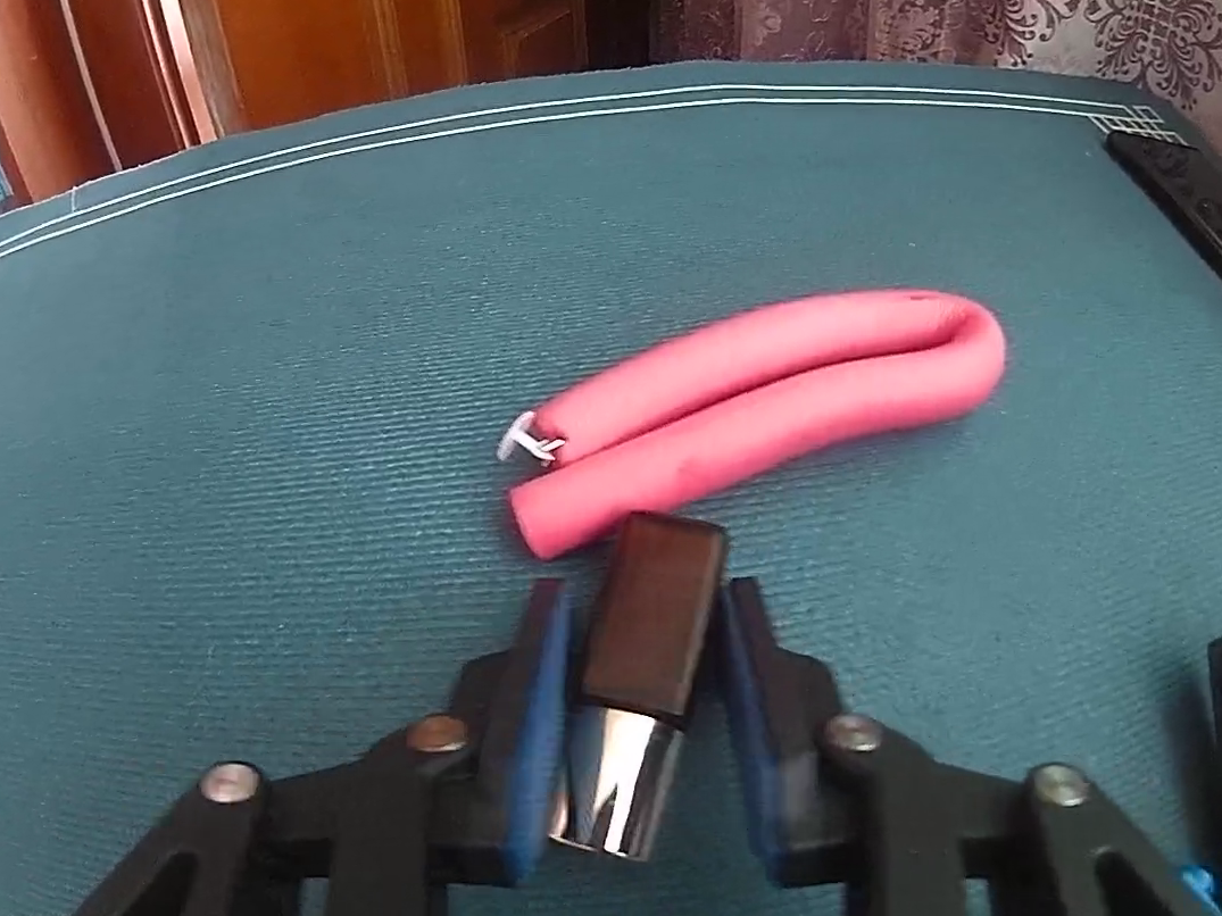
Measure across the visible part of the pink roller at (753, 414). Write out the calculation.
True size ≈ 3.1 cm
Edge pixels: (721, 320), (772, 466)
Size in the image = √((772 − 721)² + (466 − 320)²) = 155 px
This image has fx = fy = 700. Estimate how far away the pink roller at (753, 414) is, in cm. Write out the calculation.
Depth = focal length × true size / size in the image = 700 × 3.1 / 155 = 14.0 cm
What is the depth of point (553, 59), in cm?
62.5
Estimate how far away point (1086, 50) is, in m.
0.313
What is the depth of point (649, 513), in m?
0.122
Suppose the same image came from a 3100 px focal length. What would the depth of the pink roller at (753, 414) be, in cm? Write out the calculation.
Depth = focal length × true size / size in the image = 3100 × 3.1 / 155 = 62.0 cm
